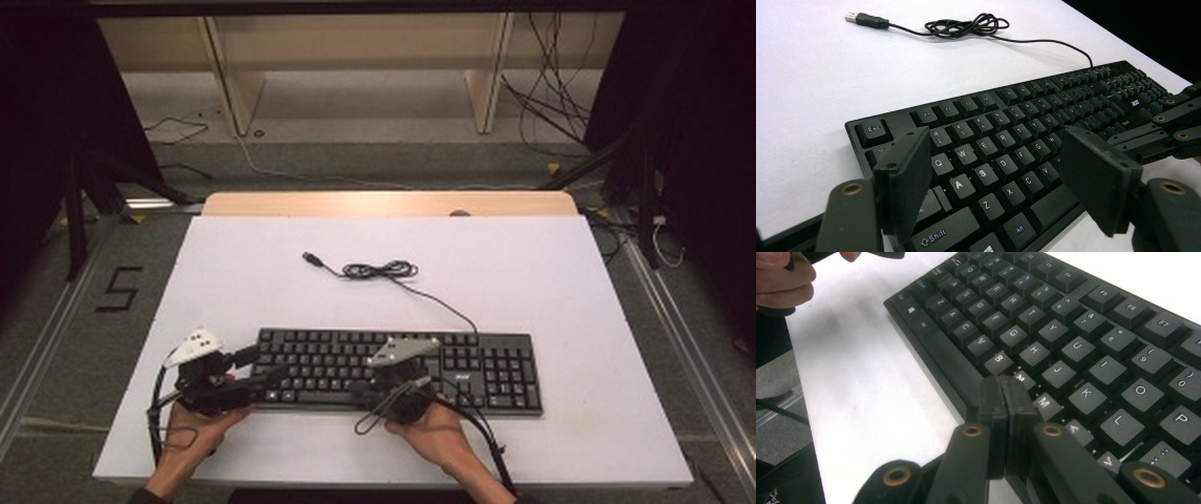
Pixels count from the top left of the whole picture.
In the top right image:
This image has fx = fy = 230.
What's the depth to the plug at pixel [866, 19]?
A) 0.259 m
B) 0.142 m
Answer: A
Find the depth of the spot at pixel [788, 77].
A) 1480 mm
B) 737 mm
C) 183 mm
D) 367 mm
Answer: C
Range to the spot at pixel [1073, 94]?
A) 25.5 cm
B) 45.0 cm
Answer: A
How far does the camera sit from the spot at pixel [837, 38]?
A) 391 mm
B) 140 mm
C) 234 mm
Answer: C
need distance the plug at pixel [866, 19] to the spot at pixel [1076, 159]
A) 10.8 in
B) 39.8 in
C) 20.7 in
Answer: A
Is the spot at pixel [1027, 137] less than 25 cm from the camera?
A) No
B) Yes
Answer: B
